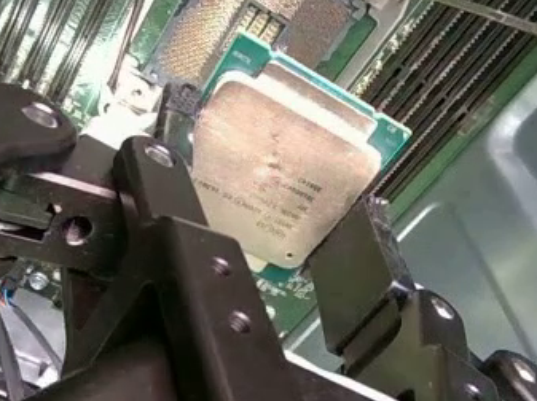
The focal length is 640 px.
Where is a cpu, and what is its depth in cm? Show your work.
Position in the image: (289, 159)
Endpoints: (197, 110), (351, 205)
Apparent size = sqrt((351 - 197)**2 + (205 - 110)**2) = 181 px
True size ~ 4.4 cm
Distance = focal length * true size / apparent size = 640 * 4.4 / 181 = 15.6 cm
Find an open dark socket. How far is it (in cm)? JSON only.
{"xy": [250, 11], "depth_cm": 20.3}
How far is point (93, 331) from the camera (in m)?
0.103
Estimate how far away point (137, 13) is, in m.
0.202
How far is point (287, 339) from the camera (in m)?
0.296
